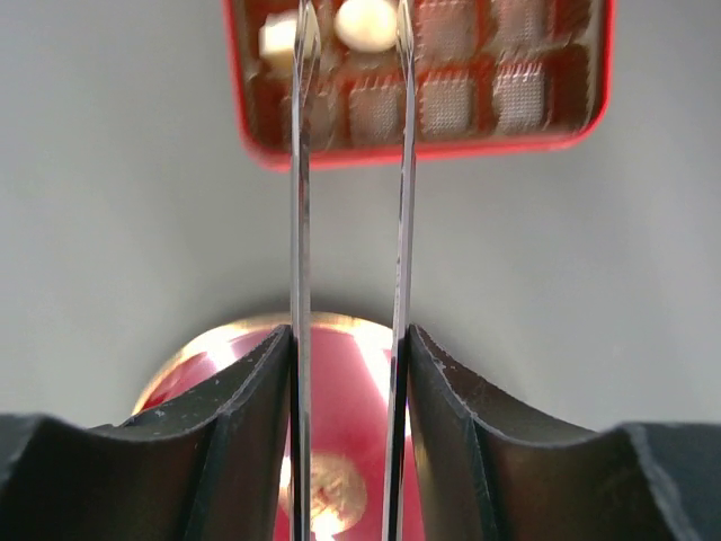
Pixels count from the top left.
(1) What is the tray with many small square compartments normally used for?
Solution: Holding small items separately
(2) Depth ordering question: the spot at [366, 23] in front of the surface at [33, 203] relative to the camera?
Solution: yes
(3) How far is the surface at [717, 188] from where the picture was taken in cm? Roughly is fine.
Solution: 26
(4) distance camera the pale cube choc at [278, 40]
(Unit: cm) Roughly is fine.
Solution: 23
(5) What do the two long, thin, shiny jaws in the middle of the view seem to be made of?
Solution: They seem to be made of metal.
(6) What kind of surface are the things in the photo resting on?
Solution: They are resting on a plain, smooth grey surface.
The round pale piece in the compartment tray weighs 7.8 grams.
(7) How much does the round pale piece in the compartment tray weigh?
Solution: It weighs 7.8 grams.
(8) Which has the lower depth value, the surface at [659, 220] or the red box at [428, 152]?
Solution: red box at [428, 152]
